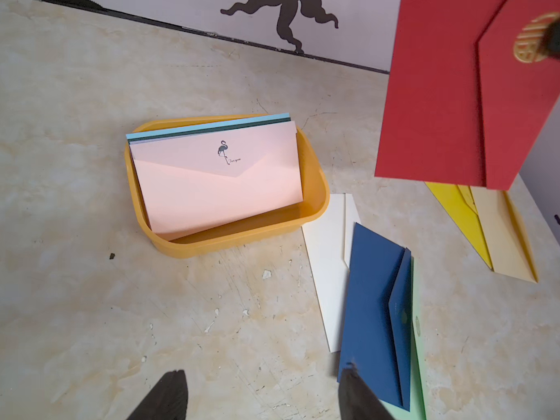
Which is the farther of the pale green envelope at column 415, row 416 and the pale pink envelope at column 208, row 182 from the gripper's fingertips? The pale green envelope
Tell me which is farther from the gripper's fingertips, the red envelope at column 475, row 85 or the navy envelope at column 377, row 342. The navy envelope
